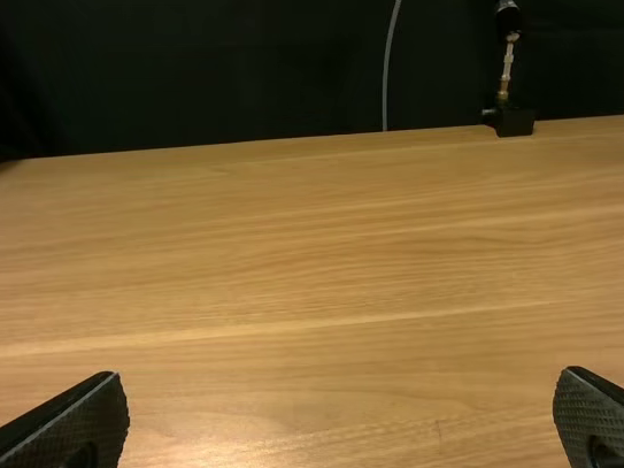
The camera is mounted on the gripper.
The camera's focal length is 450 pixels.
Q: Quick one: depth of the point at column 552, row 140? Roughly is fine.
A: It's roughly 54 cm from the lens.
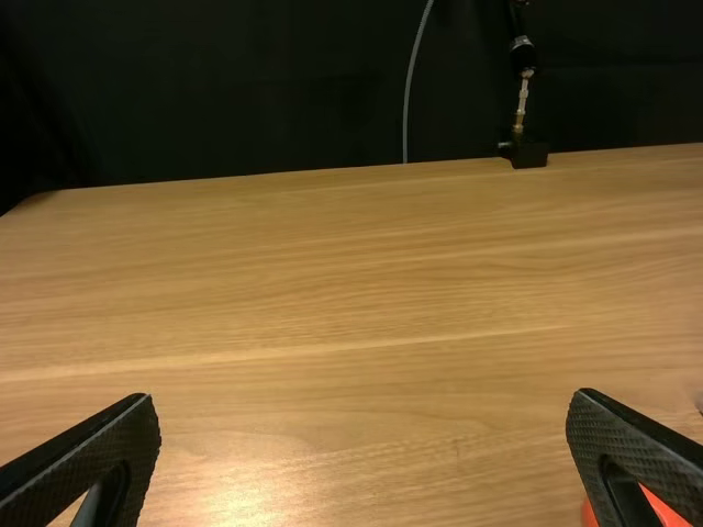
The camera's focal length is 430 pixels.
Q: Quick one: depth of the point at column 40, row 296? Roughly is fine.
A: It's roughly 38 cm from the lens.
